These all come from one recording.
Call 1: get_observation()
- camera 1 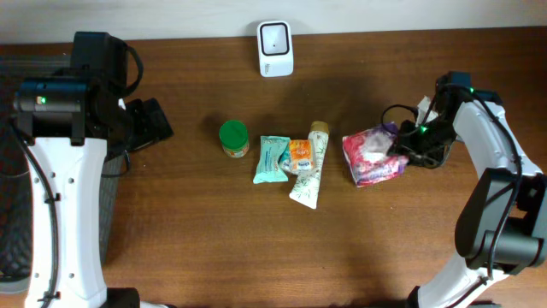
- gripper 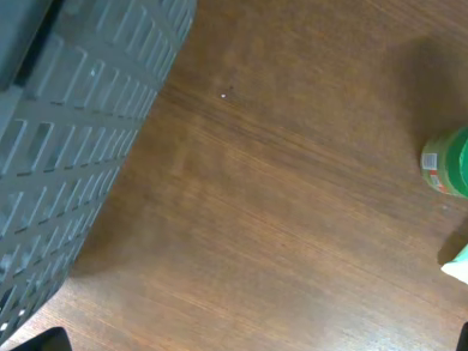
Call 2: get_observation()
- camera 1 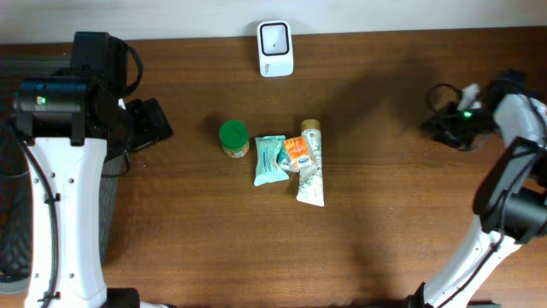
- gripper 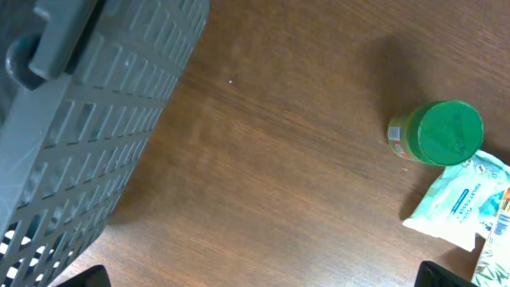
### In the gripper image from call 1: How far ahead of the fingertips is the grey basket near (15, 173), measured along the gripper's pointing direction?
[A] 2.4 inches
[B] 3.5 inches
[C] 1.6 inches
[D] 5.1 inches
[B] 3.5 inches

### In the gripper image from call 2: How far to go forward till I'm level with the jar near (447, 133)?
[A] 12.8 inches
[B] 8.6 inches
[B] 8.6 inches

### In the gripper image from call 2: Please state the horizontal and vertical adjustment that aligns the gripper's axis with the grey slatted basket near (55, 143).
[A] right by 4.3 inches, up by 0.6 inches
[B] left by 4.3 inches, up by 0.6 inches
[B] left by 4.3 inches, up by 0.6 inches

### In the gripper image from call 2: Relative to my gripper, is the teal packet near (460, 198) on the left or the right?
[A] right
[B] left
[A] right

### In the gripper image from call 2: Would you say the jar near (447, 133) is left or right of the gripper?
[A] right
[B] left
[A] right

